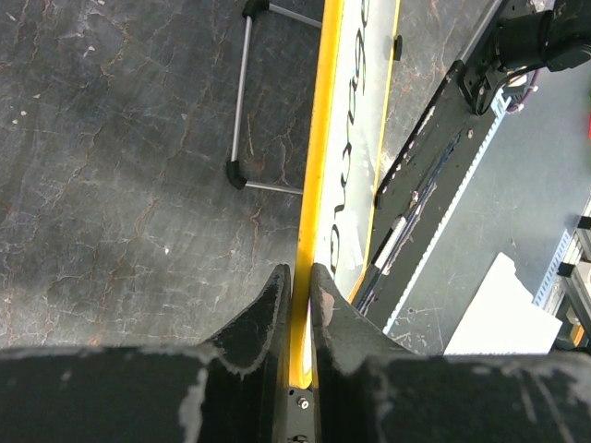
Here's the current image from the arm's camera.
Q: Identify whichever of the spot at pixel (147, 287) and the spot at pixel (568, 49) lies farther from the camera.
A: spot at pixel (568, 49)
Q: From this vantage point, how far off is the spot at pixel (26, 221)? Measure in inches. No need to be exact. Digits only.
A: 10
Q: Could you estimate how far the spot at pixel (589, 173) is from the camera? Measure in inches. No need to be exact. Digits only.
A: 31
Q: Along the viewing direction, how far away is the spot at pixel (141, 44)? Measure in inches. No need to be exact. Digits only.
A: 11
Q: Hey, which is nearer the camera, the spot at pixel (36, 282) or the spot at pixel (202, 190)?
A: spot at pixel (36, 282)
